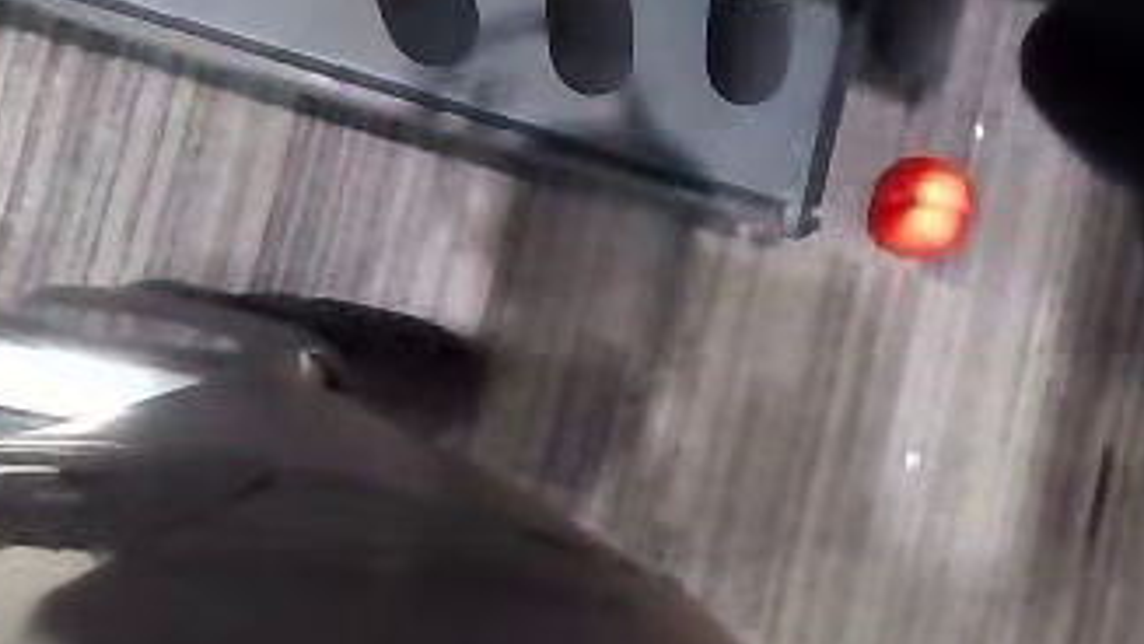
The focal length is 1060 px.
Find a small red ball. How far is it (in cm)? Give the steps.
Pixel: (921, 201)
Edges: (869, 206), (974, 206)
Size in pixels = 974 − 869 = 105 px
True size ≈ 5.3 cm
Depth = focal length × true size / size in pixels = 1060 × 5.3 / 105 = 53.5 cm
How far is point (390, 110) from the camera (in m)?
0.44
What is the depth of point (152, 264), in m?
0.50
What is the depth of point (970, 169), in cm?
59.0
